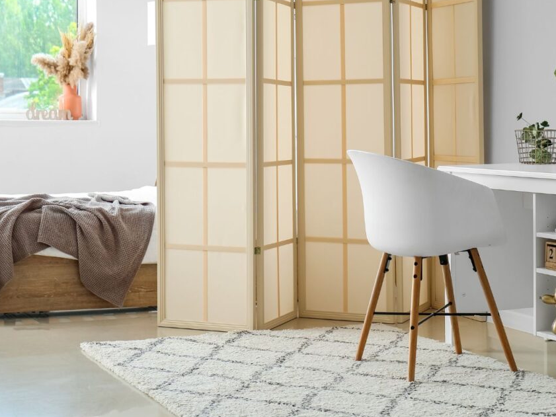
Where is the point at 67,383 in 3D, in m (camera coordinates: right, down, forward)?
(-0.74, 0.62, 3.08)

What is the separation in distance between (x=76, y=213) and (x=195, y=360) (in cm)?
135

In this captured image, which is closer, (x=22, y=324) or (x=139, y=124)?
(x=22, y=324)

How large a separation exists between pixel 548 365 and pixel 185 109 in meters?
1.96

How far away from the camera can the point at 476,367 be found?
3.16 metres

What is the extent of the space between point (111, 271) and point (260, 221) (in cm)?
92

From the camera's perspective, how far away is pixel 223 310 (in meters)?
3.99

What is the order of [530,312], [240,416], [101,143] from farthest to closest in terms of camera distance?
[101,143]
[530,312]
[240,416]

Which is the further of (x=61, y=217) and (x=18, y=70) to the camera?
(x=18, y=70)

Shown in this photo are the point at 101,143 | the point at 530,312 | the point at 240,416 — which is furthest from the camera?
the point at 101,143

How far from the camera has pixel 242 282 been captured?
12.9ft

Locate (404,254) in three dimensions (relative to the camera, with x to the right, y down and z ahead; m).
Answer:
(0.44, 0.16, 3.01)

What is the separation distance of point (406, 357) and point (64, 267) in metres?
1.89

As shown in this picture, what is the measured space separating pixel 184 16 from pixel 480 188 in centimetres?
171

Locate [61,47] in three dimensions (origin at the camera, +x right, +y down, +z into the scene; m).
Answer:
(-1.71, -1.27, 6.94)

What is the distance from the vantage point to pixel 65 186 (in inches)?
267

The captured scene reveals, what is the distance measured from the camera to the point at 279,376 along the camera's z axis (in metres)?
3.07

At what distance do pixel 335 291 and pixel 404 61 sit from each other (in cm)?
115

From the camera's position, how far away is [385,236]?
3.04m

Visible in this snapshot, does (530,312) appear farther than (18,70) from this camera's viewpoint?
No

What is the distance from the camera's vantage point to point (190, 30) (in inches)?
156

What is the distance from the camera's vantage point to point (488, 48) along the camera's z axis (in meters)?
4.08

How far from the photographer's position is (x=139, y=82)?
6919 mm
